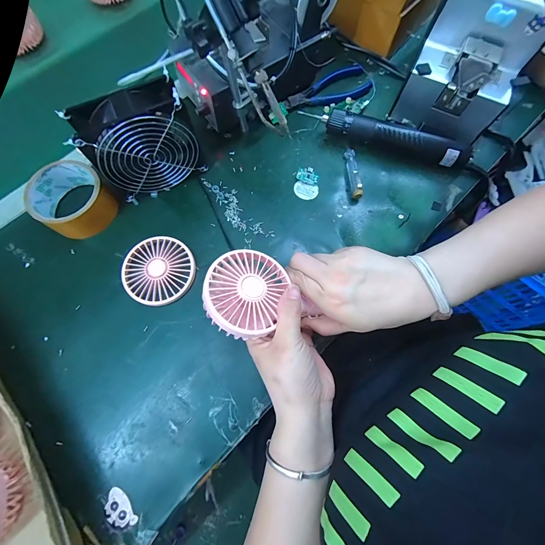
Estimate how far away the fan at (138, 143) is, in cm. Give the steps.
Edges: (66, 143), (181, 103)
Physical size across the line of sight ≈ 14.9 cm
Size in pixels = √((181 - 66)² + (143 - 103)²) = 122 px
Focal length ≈ 280 px
Distance from the camera = focal length × physical size / size in pixels = 280 × 14.9 / 122 = 34.2 cm
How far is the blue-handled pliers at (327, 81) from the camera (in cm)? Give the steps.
Edges: (287, 107), (369, 79)
Physical size across the line of sight ≈ 13.4 cm
Size in pixels = √((369 - 287)² + (107 - 79)²) = 87 px
Distance from the camera = focal length × physical size / size in pixels = 280 × 13.4 / 87 = 43.1 cm
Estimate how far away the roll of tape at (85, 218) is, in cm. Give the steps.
Edges: (40, 169), (101, 231)
Physical size across the line of sight ≈ 11.3 cm
Size in pixels = √((101 - 40)² + (231 - 169)²) = 87 px
Distance from the camera = focal length × physical size / size in pixels = 280 × 11.3 / 87 = 36.4 cm
